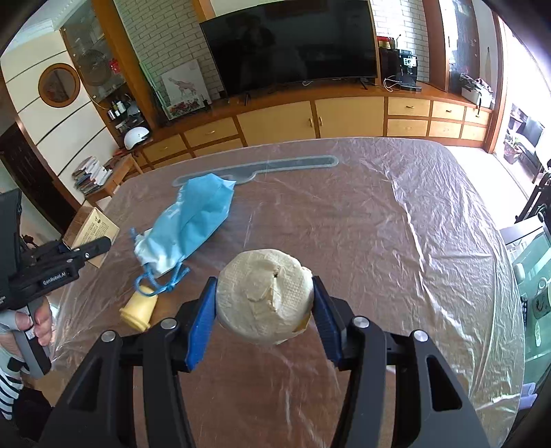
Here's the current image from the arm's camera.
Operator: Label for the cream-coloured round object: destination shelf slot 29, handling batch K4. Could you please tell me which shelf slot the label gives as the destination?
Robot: Slot 29
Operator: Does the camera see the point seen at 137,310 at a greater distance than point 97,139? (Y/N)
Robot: N
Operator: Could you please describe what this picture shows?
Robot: A gripper with blue fingers holds a round, cream-coloured object above a covered table, with a crumpled light blue item and a small yellow object nearby, another gripper at the left, and a television on wooden cabinets behind.
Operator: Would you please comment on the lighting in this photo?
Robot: The scene is brightly lit, with shiny reflections on the table covering.
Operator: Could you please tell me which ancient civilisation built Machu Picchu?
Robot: The Inca
